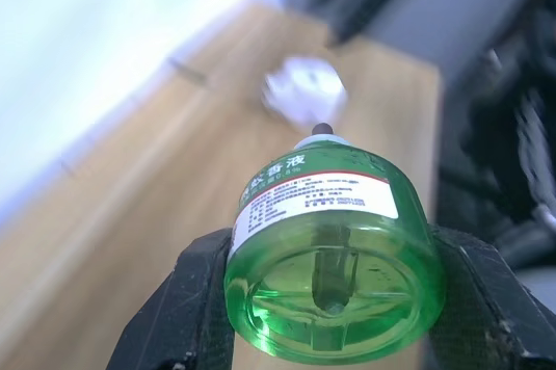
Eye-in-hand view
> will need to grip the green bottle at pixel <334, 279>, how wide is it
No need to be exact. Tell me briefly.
About 41 millimeters across.
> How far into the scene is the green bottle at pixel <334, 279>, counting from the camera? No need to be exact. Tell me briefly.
About 77 millimeters.
